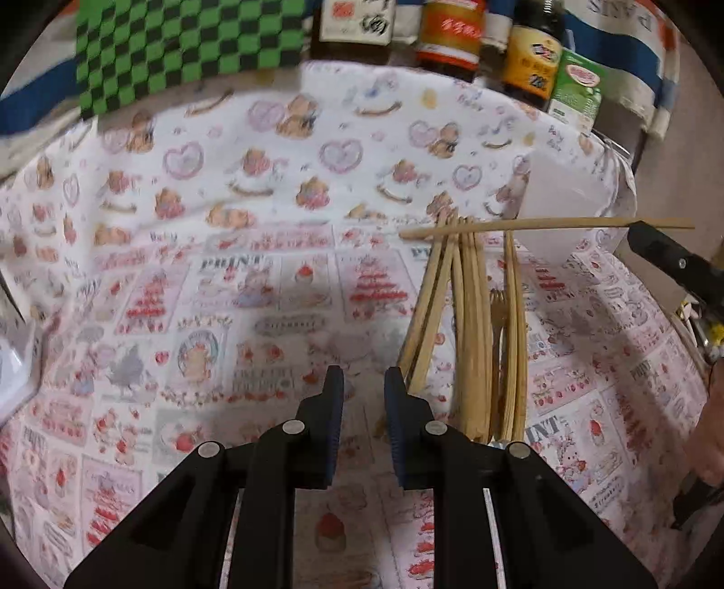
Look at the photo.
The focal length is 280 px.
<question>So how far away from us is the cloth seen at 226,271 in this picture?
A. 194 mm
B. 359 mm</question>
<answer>A. 194 mm</answer>
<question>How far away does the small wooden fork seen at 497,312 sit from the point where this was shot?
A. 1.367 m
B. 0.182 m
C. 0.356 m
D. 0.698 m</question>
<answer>B. 0.182 m</answer>
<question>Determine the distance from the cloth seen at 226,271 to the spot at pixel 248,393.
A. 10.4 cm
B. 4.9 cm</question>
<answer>A. 10.4 cm</answer>
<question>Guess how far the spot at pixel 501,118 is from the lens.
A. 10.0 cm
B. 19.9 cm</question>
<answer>B. 19.9 cm</answer>
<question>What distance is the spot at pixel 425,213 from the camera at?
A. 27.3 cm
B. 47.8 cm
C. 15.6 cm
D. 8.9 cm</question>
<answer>A. 27.3 cm</answer>
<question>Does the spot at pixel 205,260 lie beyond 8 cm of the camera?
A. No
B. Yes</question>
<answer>B. Yes</answer>
